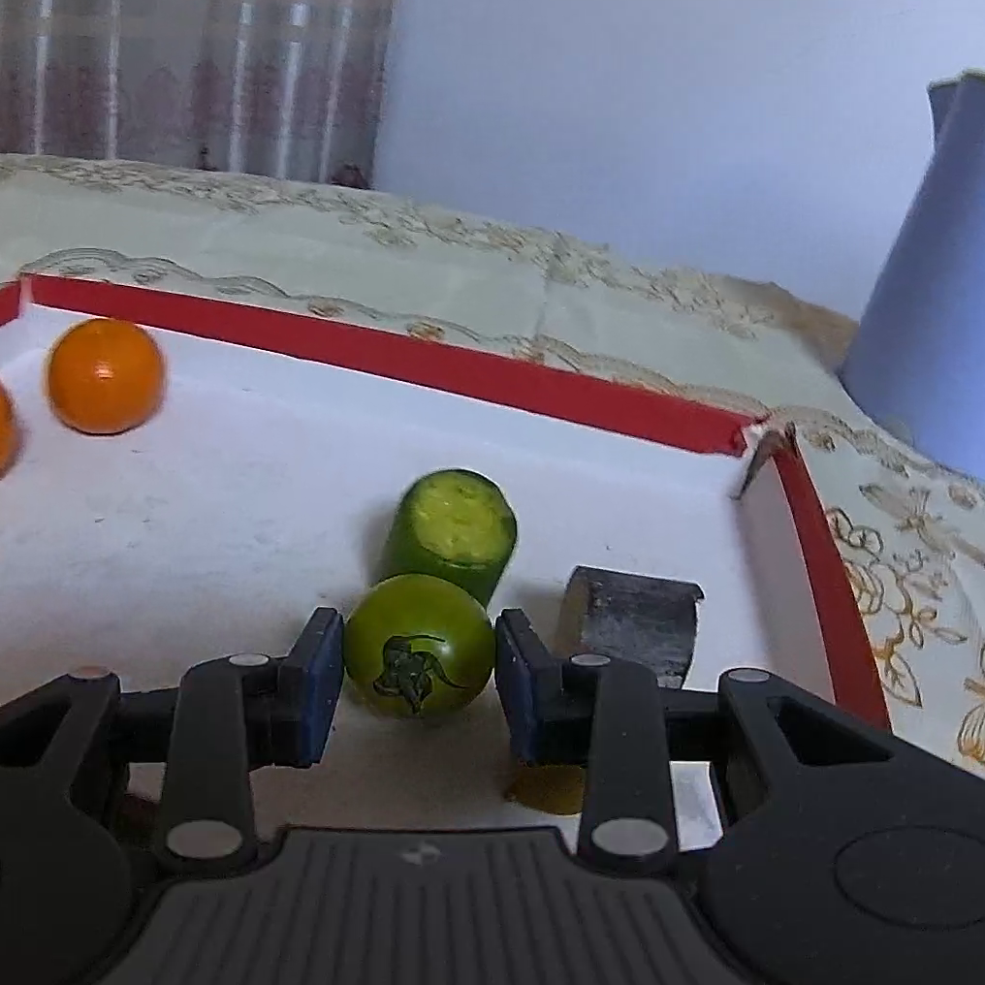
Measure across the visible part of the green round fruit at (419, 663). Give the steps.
Physical span ≈ 2.8 cm
Opposite edges: (419, 574), (419, 714)
Span in pixels = 714 - 574 = 140 px
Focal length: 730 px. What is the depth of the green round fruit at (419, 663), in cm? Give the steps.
Distance = focal length · physical span / span in pixels = 730 · 2.8 / 140 = 14.6 cm
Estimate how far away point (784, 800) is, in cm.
5.7
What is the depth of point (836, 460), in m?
0.32
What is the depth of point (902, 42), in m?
0.68
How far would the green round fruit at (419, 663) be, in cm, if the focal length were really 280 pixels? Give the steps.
Distance = focal length · physical span / span in pixels = 280 · 2.8 / 140 = 5.6 cm
